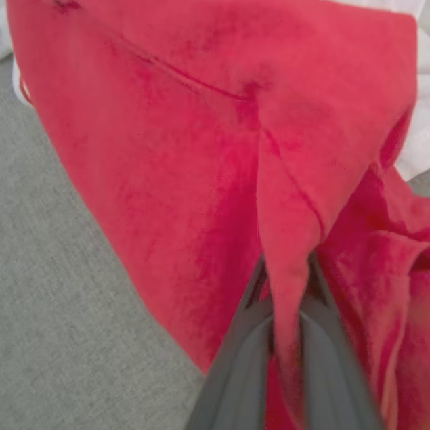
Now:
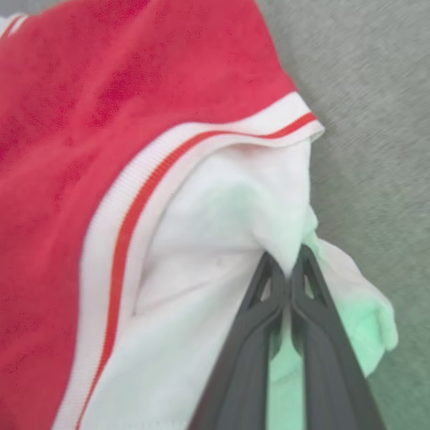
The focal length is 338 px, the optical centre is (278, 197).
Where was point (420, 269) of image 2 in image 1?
out of view
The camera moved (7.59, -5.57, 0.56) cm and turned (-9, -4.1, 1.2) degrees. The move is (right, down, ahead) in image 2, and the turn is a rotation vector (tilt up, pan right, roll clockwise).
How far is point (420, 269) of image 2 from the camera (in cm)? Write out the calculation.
Same point in image 1: out of view, so can't triangulate
Estimated depth ≈ 13.5 cm
